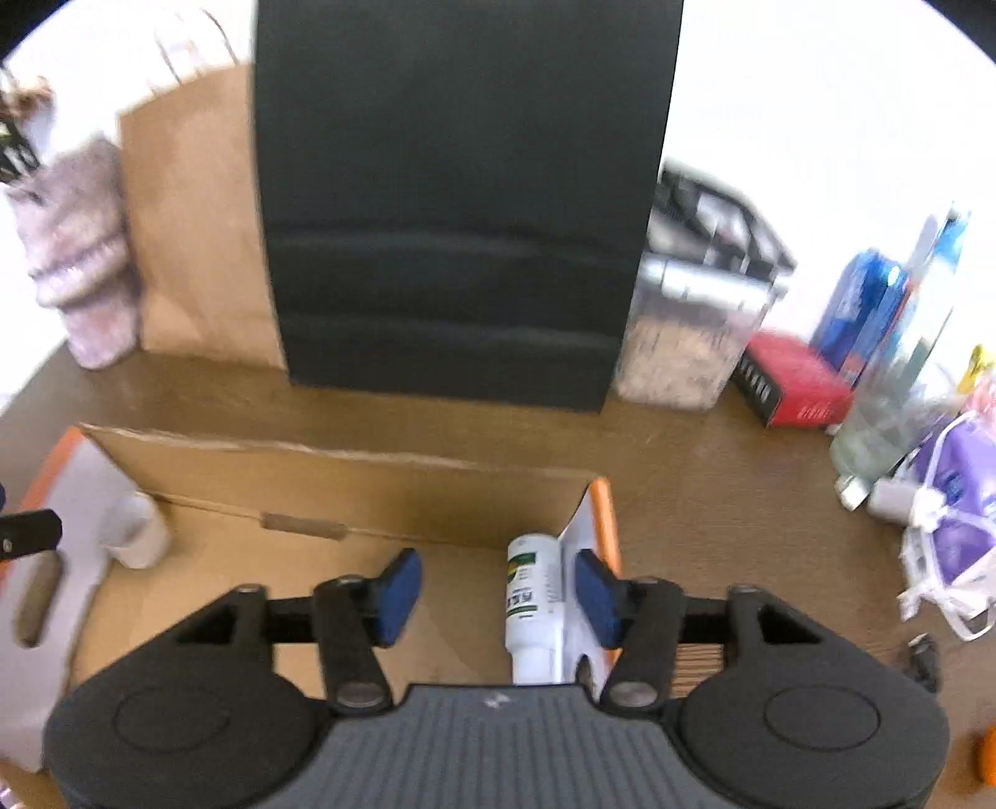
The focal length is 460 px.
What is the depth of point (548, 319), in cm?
29.7
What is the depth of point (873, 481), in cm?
29.6
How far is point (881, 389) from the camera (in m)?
0.30
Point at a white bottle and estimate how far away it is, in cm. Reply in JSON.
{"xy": [534, 597], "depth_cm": 21.7}
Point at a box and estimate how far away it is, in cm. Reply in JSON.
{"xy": [786, 383], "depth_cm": 33.1}
